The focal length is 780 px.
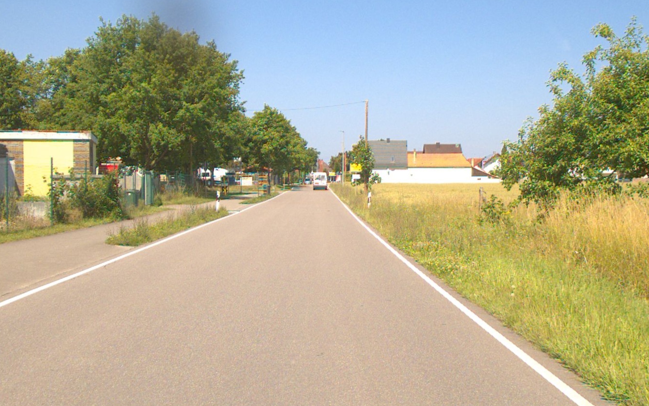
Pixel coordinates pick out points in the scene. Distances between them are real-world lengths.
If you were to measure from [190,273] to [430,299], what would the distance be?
15.0ft

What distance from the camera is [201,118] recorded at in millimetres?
56208

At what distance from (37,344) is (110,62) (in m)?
55.2

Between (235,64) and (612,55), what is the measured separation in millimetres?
44434

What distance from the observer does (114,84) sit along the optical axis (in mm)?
58795

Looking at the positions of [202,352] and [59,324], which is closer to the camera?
[202,352]

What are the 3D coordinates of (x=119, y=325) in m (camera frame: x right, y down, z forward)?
(-2.17, 1.24, 8.32)

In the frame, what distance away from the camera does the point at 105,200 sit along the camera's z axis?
29052mm

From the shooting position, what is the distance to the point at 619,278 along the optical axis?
1145 centimetres

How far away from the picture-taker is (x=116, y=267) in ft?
45.9

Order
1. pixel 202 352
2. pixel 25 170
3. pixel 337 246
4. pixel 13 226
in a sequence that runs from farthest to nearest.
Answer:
pixel 25 170 → pixel 13 226 → pixel 337 246 → pixel 202 352

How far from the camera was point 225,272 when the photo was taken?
13.5m

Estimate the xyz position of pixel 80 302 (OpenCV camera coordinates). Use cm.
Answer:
(-311, 120, 996)

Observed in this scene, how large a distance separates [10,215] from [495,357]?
2039cm

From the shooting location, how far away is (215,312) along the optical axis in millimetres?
9266

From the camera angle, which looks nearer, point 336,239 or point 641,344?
point 641,344

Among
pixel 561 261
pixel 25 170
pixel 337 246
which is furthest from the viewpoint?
pixel 25 170

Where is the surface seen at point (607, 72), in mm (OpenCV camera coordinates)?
(6695, -2943, 18496)

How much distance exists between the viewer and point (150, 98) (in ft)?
184

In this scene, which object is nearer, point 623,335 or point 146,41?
point 623,335

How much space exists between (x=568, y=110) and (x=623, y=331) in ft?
40.2

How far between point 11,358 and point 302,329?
2856mm

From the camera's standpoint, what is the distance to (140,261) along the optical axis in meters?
15.0
